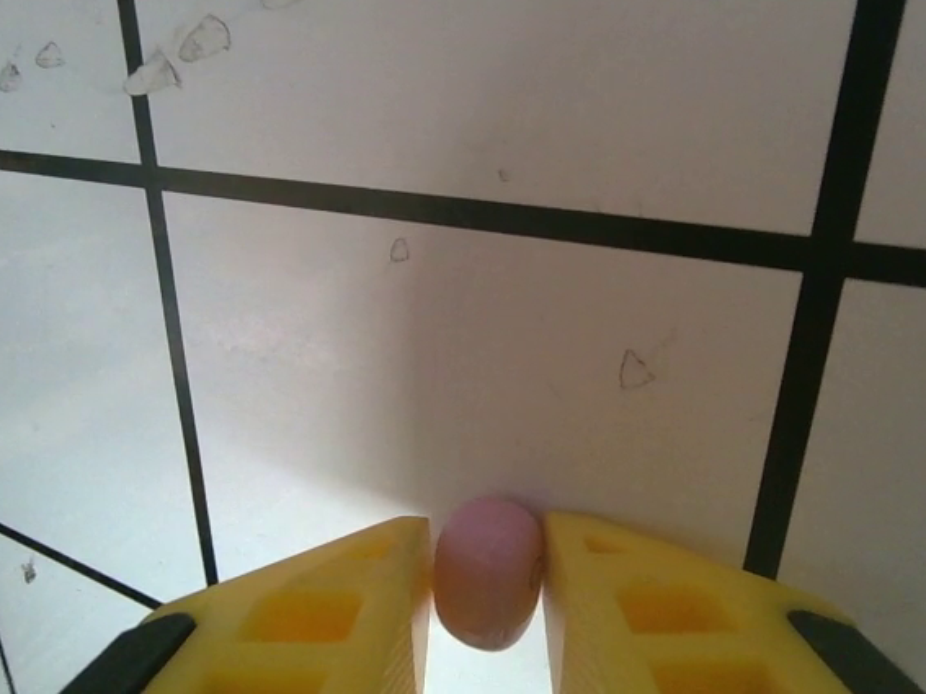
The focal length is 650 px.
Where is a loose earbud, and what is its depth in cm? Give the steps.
Location: (487, 572)
Opposite edges: (479, 648), (498, 498)
Size in the image = √((498 − 479)² + (648 − 498)²) = 151 px
True size ≈ 2.0 cm
Depth = focal length × true size ÷ size in the image = 650 × 2.0 ÷ 151 = 8.6 cm
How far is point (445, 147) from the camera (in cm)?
8.1
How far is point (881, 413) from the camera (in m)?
0.068
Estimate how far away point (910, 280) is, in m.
0.064
